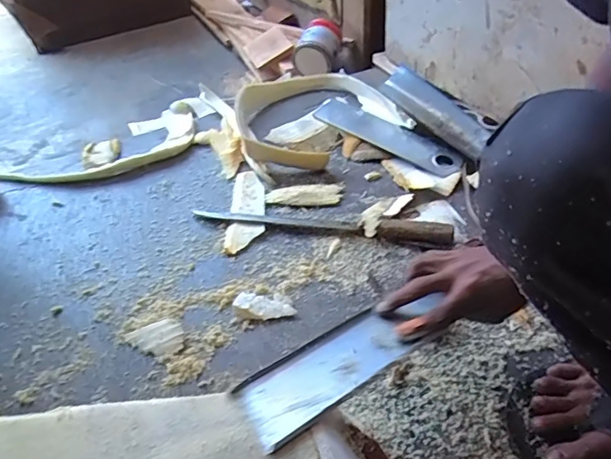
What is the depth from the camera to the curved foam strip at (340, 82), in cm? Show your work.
Edges: (242, 141), (409, 117)
True span across the view ≈ 35.2 cm
Span in the image = sqrt((409 - 242)^2 + (141 - 117)^2) = 169 px
Focal length ≈ 490 px
Depth = focal length * true span / span in the image = 490 * 35.2 / 169 = 102.1 cm
